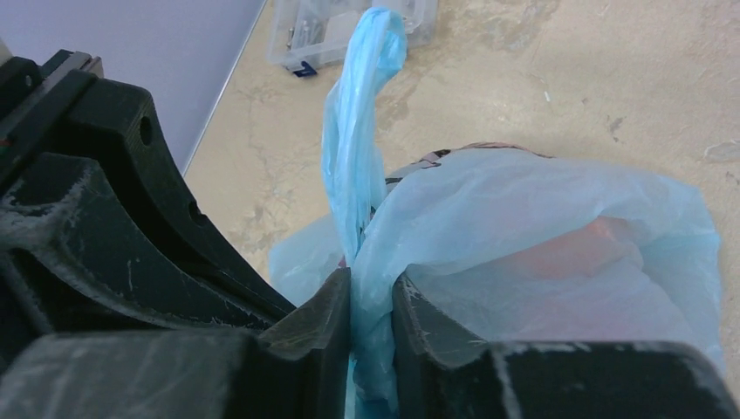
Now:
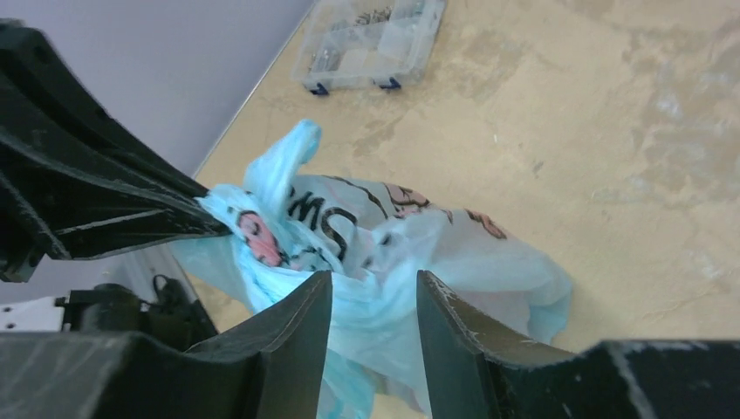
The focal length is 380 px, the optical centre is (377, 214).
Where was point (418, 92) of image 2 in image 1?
[430, 52]
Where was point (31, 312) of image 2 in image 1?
out of view
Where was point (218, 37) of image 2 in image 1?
[173, 27]
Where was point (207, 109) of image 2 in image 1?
[175, 114]
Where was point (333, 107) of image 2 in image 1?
[325, 88]
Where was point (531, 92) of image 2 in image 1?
[586, 29]
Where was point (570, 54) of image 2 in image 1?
out of view
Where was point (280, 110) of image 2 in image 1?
[261, 102]
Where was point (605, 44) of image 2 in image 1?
out of view
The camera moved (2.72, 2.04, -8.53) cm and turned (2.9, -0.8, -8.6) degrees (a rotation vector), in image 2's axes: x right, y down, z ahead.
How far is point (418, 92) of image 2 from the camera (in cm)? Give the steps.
In image 1: (430, 52)
Lens distortion: small
Without the rotation = (430, 52) rotated by (-2.9, 0.8, 8.6) degrees = (456, 84)
Shift in x = 456 - 418 = 38 px
Pixels from centre = 456 - 377 = 79 px
Depth = (focal length * move right - pixels from centre * move ahead) / shift = (380 * 2.72 - 79 * (-8.53)) / 38 = (1033.6 - (-673.87)) / 38 = 1707.47 / 38 = 44.9 cm
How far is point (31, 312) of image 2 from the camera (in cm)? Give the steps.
In image 1: out of view, so can't triangulate
Depth by eye: about 36.8 cm
